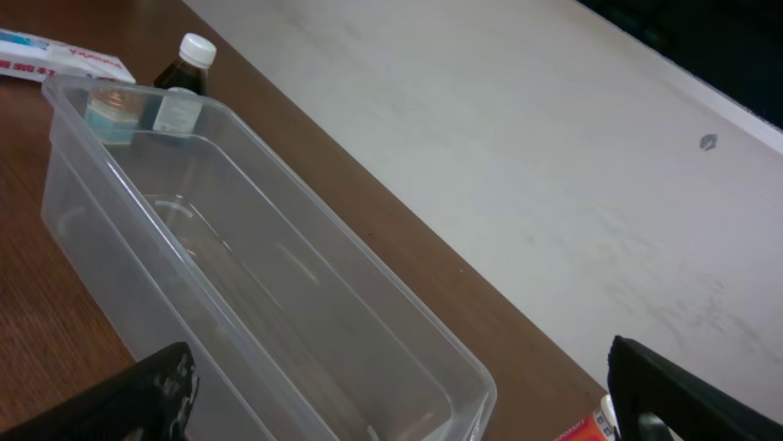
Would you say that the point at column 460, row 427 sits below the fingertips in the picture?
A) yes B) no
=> A
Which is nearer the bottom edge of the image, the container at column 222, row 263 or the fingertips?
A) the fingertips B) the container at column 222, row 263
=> A
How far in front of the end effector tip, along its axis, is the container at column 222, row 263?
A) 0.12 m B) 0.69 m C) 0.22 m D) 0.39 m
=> C
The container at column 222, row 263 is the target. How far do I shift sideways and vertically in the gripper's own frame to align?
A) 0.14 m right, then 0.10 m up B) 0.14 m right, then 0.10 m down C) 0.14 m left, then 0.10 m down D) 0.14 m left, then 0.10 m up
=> C
